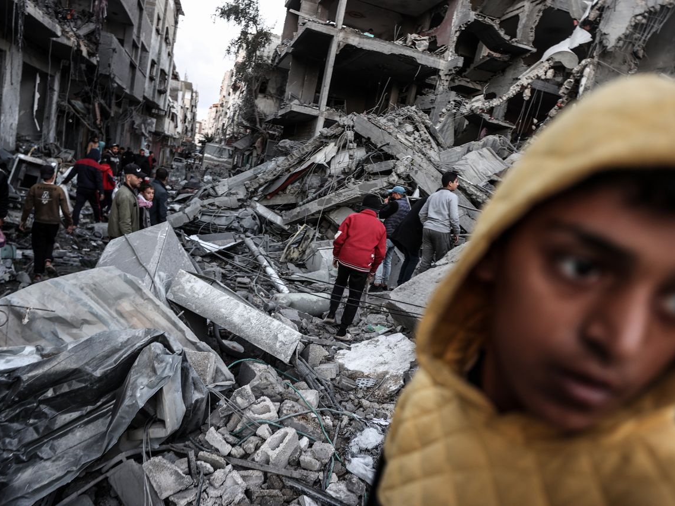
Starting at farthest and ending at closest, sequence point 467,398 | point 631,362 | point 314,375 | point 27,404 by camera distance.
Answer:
1. point 314,375
2. point 27,404
3. point 467,398
4. point 631,362

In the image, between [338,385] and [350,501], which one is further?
[338,385]

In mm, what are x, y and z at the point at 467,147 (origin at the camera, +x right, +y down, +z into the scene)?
(4210, -3432, 13141)

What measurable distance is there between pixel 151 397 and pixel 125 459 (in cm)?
40

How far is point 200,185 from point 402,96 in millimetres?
12156

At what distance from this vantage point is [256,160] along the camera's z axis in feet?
90.3

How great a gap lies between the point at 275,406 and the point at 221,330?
1504 millimetres

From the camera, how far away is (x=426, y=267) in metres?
6.83

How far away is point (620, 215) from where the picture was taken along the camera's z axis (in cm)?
52

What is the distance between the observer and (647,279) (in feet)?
1.65

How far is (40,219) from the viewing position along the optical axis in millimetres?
5608

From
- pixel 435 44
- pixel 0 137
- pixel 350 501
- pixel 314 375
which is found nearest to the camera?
pixel 350 501

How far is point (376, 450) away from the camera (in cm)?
329

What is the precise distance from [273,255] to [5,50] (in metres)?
10.2

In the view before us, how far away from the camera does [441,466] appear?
0.75 m

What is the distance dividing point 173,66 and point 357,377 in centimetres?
4379

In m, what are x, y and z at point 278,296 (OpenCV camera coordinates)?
(-0.96, 0.70, 6.46)

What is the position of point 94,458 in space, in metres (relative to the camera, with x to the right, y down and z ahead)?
(-1.48, 1.25, 2.39)

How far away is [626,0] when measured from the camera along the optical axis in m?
13.2

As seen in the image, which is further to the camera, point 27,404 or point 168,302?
point 168,302

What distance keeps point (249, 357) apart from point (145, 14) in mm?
27074

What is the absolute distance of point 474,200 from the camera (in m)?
9.44

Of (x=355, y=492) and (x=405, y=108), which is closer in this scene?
(x=355, y=492)
